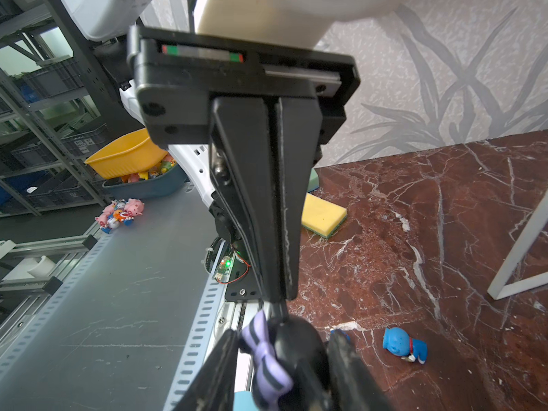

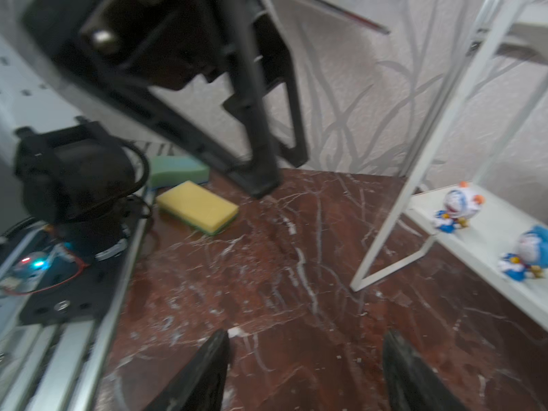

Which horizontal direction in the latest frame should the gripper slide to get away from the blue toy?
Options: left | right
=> left
